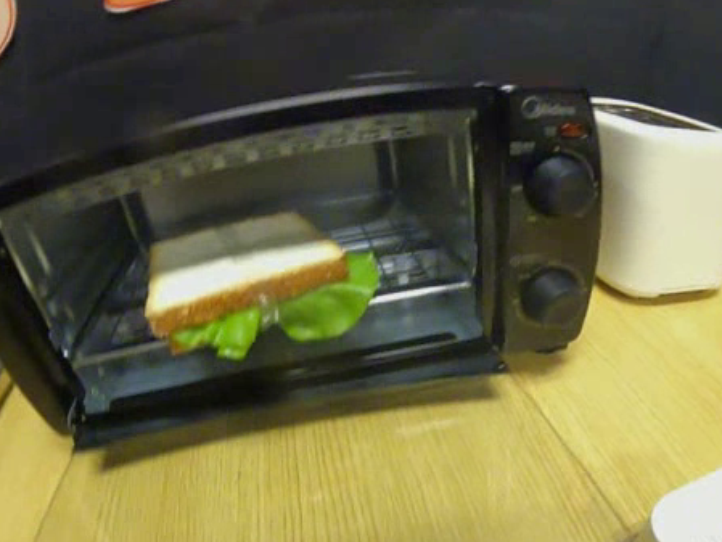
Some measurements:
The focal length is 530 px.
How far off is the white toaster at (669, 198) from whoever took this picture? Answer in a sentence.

In camera coordinates, the white toaster at (669, 198) has a depth of 33.3 centimetres.

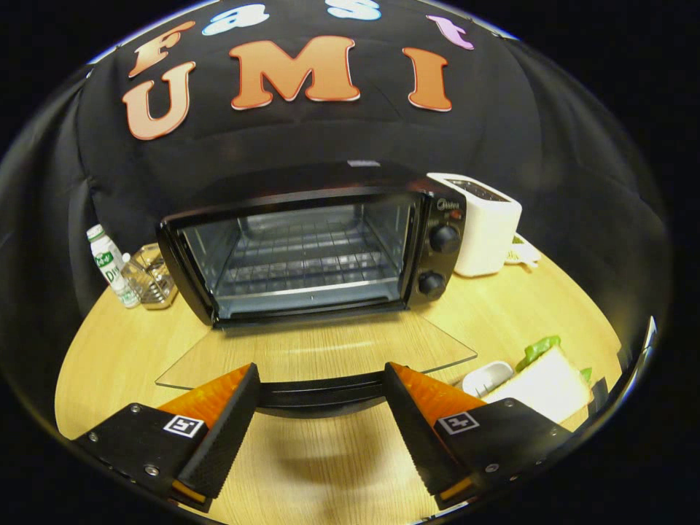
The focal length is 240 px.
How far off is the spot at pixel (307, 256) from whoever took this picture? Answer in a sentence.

In camera coordinates, the spot at pixel (307, 256) has a depth of 37.4 centimetres.

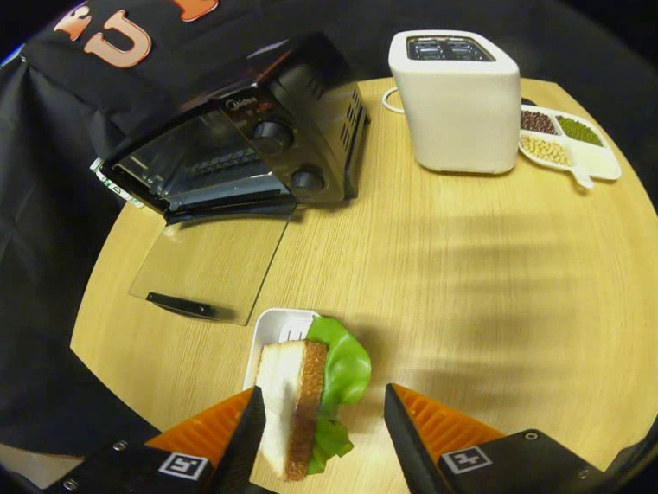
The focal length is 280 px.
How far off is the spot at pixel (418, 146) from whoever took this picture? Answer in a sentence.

In camera coordinates, the spot at pixel (418, 146) has a depth of 29.1 centimetres.

